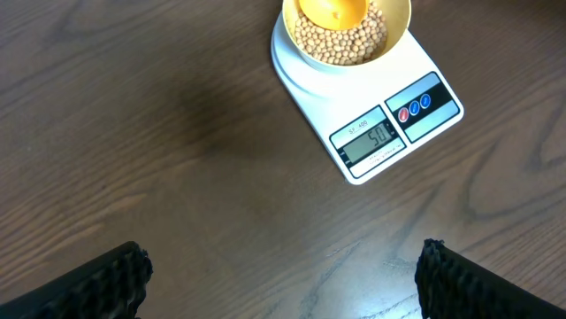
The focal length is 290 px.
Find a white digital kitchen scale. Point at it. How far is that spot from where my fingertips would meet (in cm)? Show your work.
Where the fingertips would meet: at (282, 261), depth ≈ 9.5 cm
White digital kitchen scale: at (378, 111), depth ≈ 31.2 cm
Forward = object depth - fingertip depth = 31.2 - 9.5 = 21.7 cm
Right of the fingertips ≈ 10.2 cm
Down from the fingertips ≈ -8.7 cm
Straight-line distance = sqrt(forward^2 + right^2 + down^2) = sqrt(21.7^2 + 10.2^2 + (-8.7)^2) = 25.5 cm
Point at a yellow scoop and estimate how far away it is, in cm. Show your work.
Position in the image: (337, 14)
Opposite edges: (305, 15), (366, 15)
Apparent size = 366 - 305 = 61 px
Actual size ≈ 6.0 cm
Distance = focal length * actual size / apparent size = 290 * 6.0 / 61 = 28.5 cm
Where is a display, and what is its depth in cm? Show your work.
Position in the image: (376, 136)
Opposite edges: (346, 155), (386, 130)
Apparent size = sqrt((386 - 346)^2 + (155 - 130)^2) = 47 px
Actual size ≈ 5.2 cm
Distance = focal length * actual size / apparent size = 290 * 5.2 / 47 = 32.1 cm
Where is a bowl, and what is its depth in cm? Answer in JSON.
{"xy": [401, 19], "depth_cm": 27.5}
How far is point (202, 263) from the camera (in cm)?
31.3
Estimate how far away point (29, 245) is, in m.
0.325
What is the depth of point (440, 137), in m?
0.325
